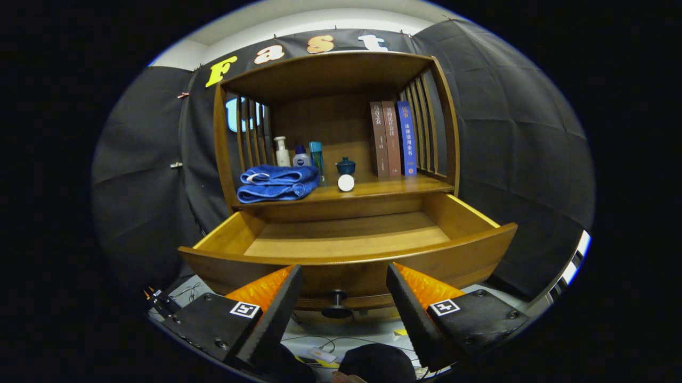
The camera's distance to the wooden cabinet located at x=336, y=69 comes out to 33.5 cm.
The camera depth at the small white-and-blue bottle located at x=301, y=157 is 55.6 cm.
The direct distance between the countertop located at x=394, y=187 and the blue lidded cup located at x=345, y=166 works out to 22.3 cm.
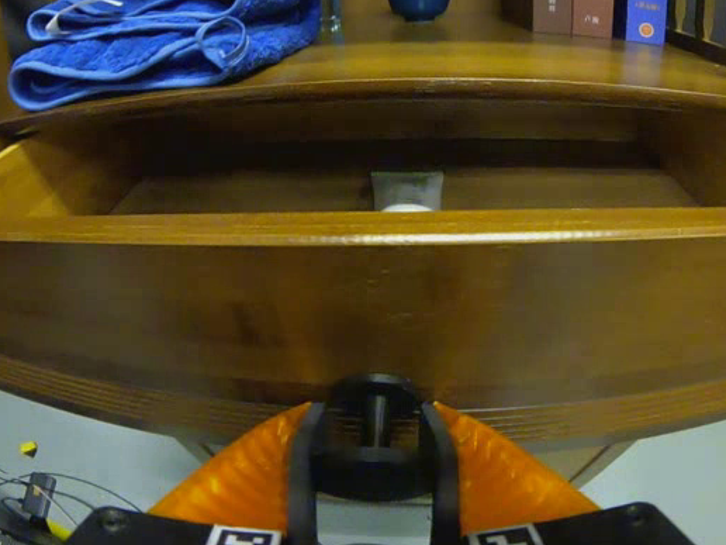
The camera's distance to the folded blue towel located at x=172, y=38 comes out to 19.7 cm.
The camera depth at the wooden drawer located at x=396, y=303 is 12.3 cm.
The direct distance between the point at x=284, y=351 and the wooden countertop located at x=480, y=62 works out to 19.1 cm.
